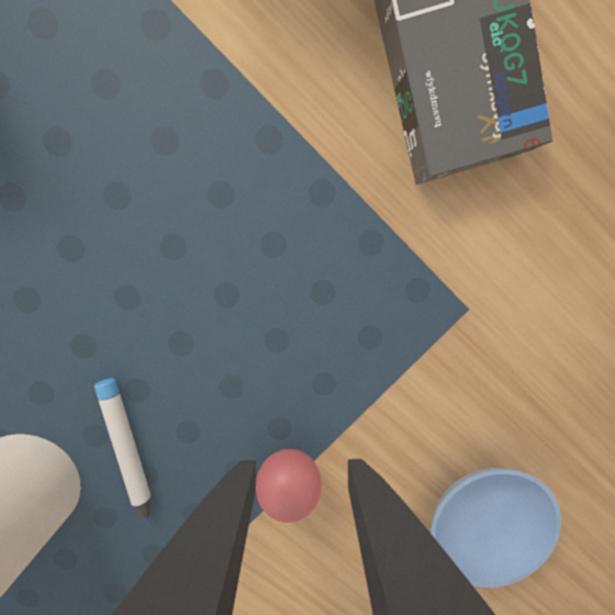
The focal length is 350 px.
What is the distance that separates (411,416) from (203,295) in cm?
15.5

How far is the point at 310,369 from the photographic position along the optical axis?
0.741ft

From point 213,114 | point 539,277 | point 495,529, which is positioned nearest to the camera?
point 213,114

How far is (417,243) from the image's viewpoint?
0.216 m

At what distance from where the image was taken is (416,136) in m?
0.190

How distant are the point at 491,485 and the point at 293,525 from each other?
13.8 centimetres

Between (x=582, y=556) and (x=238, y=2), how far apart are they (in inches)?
16.75

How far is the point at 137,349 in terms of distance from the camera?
0.219 meters

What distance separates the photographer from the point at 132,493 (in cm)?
22.2

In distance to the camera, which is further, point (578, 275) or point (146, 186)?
point (578, 275)

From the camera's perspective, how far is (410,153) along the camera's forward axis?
0.204 meters

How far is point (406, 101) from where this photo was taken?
18.9cm

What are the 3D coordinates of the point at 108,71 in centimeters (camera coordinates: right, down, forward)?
(-10.9, -12.9, 19.4)

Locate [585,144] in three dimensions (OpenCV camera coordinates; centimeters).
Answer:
(16.6, -9.7, 21.1)

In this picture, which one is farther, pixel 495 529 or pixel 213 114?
pixel 495 529

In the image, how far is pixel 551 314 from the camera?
0.746ft

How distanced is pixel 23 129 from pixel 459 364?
29.2 cm
